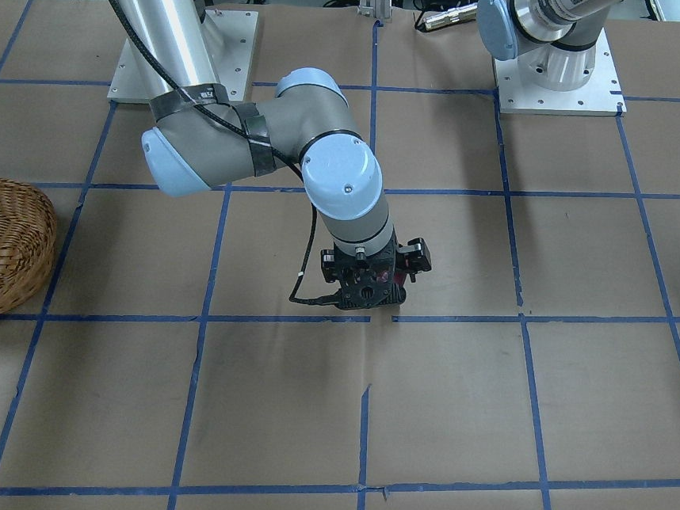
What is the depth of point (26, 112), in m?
1.03
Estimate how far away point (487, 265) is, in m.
0.91
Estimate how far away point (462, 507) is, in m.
0.73
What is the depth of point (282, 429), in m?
0.77
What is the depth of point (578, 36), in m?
1.00
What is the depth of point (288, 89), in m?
0.62
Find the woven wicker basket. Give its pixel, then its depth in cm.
(8, 229), 88.5 cm
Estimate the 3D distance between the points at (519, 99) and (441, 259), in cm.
38.8
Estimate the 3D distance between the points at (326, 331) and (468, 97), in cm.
54.5
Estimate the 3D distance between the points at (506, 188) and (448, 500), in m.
0.52
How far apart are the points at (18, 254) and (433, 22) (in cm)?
87.5
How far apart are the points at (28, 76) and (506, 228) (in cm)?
95.6
